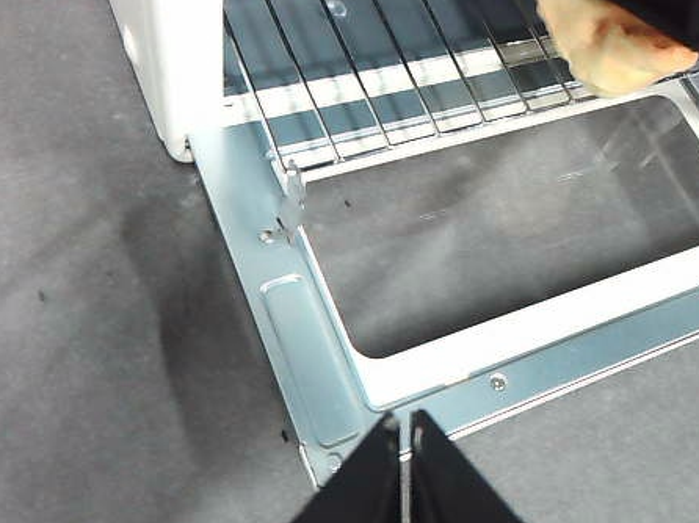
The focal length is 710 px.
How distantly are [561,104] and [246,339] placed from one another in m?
0.208

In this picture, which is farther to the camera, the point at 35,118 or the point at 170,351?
the point at 35,118

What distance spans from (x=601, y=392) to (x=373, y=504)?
280 mm

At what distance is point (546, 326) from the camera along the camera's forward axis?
0.307 meters

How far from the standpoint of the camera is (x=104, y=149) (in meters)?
0.355

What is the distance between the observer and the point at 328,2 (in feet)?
1.255

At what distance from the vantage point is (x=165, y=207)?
34.7 centimetres

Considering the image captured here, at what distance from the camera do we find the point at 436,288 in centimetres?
35.0

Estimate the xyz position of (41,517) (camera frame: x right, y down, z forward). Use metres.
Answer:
(-0.116, 0.097, 0.281)

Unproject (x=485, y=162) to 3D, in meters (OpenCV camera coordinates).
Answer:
(0.075, -0.055, 0.390)

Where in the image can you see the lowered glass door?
(521,254)

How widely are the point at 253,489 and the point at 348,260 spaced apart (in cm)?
11.5

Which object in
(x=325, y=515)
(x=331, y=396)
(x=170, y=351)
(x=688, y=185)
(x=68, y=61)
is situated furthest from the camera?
(x=688, y=185)

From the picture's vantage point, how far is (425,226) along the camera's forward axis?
365 millimetres

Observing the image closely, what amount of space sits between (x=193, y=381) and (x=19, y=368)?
0.068 metres

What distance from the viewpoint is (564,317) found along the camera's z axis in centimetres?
31.0

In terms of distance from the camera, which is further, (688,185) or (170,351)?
(688,185)

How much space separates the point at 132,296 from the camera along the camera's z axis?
325 millimetres
